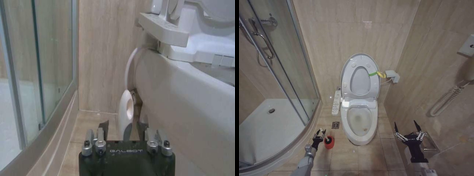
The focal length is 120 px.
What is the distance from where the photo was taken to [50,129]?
1.605 ft

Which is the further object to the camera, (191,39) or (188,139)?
(191,39)

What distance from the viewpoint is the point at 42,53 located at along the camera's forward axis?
41.7 centimetres

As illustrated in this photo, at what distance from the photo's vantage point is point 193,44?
434mm

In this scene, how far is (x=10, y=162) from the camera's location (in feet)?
1.04

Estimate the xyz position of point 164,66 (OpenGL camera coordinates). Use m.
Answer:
(0.159, 0.059, -0.412)

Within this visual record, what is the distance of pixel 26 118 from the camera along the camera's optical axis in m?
0.37

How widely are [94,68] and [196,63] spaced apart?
0.56 meters

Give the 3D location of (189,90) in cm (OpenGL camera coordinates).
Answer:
(19.0, -0.3, -31.8)

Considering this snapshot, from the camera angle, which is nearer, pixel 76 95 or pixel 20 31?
pixel 20 31

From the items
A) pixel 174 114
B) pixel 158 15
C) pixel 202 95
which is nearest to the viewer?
pixel 202 95

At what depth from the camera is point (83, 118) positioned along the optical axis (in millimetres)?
777

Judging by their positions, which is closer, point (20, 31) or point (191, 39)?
point (20, 31)

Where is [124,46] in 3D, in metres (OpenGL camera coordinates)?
(0.035, 0.202, -0.764)

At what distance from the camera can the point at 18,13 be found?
305 mm

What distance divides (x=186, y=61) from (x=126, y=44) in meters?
0.42

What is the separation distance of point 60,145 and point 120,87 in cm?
44.1

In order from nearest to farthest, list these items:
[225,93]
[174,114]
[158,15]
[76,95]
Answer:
[225,93] < [174,114] < [158,15] < [76,95]

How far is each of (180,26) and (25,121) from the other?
57.6 centimetres

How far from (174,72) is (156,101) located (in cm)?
11.5

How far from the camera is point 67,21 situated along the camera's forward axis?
0.64 m

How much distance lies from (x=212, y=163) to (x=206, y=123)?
7.3cm

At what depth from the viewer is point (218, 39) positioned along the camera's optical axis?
0.47 metres
